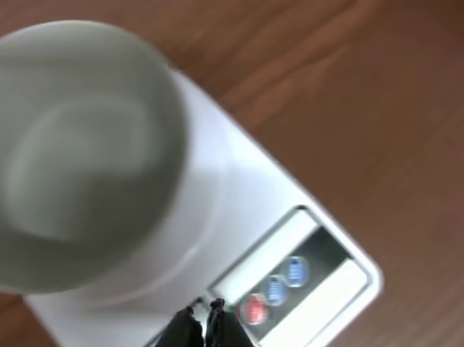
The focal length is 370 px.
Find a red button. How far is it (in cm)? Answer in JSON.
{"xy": [255, 308], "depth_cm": 19.0}
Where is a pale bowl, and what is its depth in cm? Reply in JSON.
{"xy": [51, 158], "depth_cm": 19.8}
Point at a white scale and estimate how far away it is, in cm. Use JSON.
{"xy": [215, 215], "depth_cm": 19.7}
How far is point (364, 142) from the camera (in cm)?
22.3
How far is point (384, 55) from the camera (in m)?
0.234
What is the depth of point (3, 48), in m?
0.164
